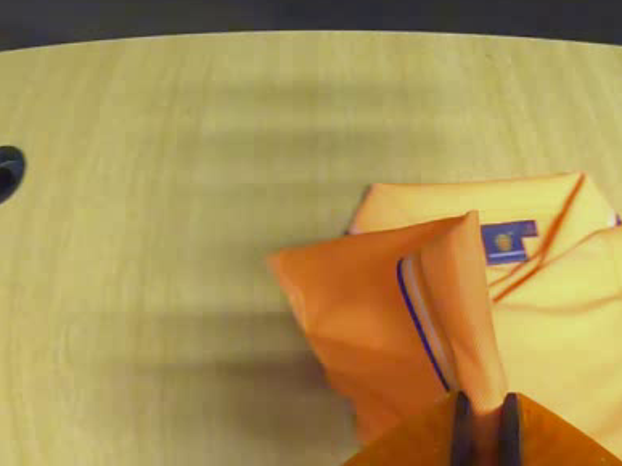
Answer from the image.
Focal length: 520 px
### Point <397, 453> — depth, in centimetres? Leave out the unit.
10.2

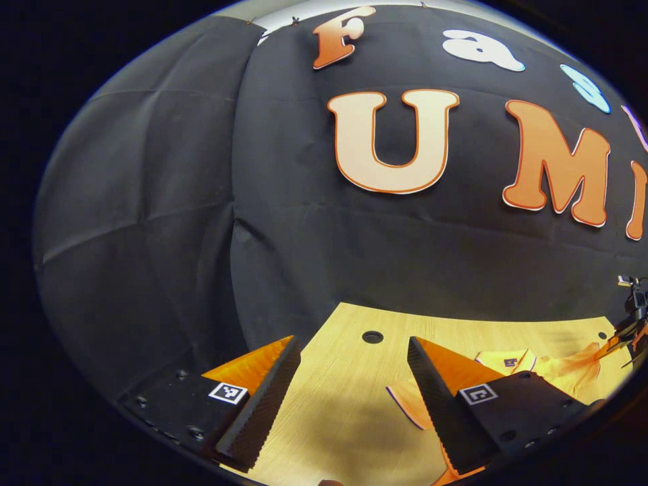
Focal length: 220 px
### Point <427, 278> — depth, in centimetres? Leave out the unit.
55.3

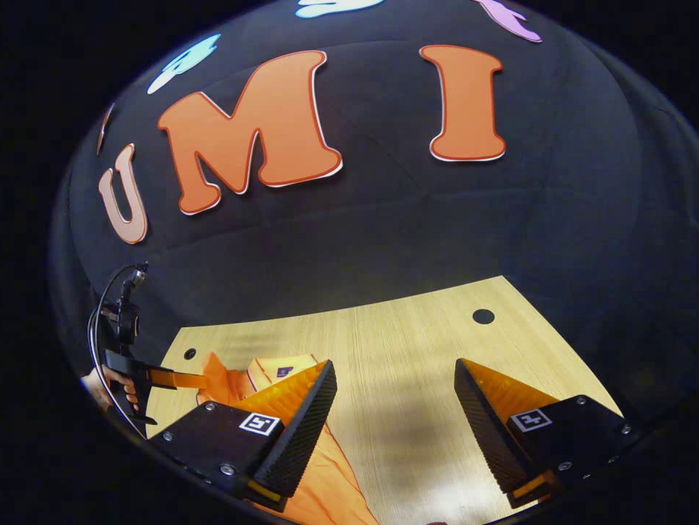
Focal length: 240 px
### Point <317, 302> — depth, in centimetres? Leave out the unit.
60.0

